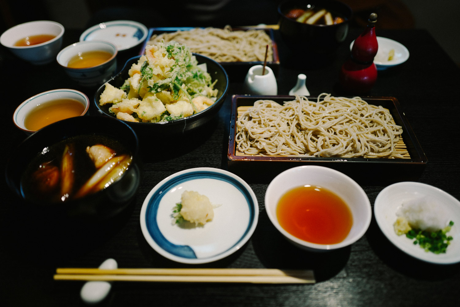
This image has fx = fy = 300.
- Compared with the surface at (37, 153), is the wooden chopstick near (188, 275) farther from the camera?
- nope
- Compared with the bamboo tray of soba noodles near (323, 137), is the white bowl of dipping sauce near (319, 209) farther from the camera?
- nope
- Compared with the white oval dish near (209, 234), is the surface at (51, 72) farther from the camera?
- yep
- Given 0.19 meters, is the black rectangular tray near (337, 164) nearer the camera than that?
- nope
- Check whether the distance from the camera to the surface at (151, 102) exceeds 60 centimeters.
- nope
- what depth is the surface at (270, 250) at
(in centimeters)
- Its depth is about 28.3 centimeters.
